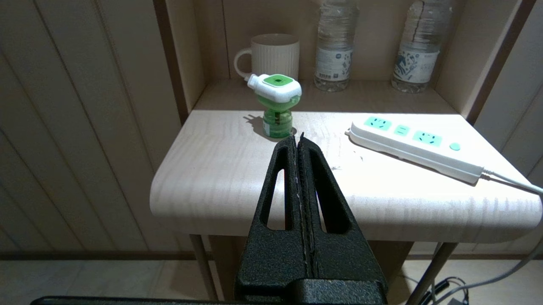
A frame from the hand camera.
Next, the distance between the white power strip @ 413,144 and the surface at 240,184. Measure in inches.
8.8in
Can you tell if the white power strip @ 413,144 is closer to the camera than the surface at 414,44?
Yes.
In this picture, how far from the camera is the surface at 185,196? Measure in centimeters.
The camera is 33.9cm from the surface at 185,196.
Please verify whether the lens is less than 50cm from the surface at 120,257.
No.
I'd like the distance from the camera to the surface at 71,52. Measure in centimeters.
Approximately 54.9cm.
